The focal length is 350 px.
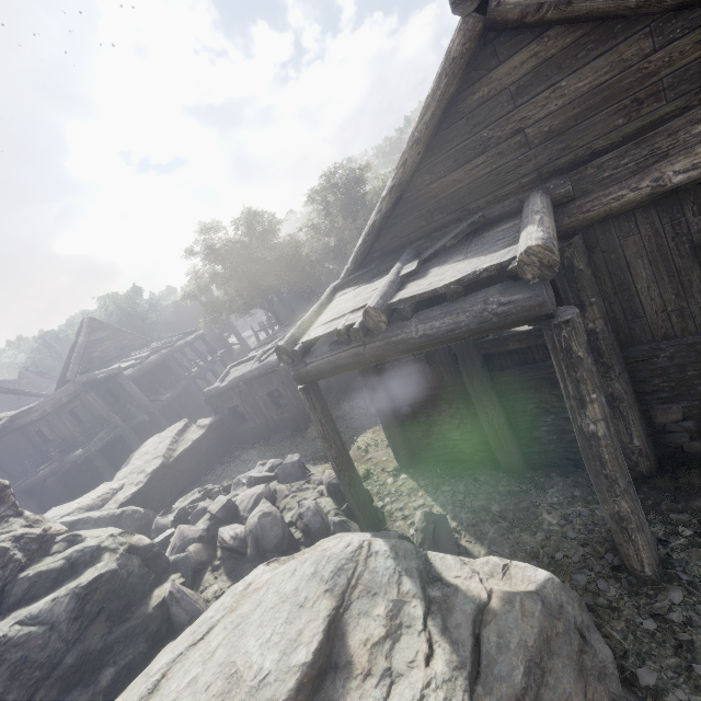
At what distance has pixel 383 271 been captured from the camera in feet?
23.8

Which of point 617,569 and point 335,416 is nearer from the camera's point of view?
point 617,569

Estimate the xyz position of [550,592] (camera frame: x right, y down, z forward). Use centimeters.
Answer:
(239, 288, 418)

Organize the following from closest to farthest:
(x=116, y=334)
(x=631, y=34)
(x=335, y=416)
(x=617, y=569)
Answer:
(x=631, y=34) < (x=617, y=569) < (x=335, y=416) < (x=116, y=334)

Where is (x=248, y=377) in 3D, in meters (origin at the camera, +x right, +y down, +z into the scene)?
(-4.20, 1.10, 14.37)

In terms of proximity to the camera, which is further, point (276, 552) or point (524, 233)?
point (276, 552)

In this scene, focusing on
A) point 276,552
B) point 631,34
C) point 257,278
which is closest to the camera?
point 631,34

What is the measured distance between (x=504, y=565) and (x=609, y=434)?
7.18 ft

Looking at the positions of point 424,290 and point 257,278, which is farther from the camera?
point 257,278

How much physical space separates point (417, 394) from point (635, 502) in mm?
4327

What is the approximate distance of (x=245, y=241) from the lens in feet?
91.4

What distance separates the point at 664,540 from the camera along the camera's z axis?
16.4 feet

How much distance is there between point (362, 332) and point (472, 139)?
137 inches

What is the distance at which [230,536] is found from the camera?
753 cm

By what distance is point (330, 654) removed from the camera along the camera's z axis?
4047 millimetres

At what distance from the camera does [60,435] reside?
19.2 metres

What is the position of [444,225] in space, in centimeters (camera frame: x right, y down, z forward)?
(171, -229, 640)

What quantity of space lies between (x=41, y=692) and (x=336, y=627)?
15.8 feet

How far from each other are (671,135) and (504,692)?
22.1ft

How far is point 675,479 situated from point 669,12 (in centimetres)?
643

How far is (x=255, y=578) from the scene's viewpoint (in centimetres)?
574

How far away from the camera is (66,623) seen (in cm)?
557

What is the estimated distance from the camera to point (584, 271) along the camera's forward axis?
5.32 meters
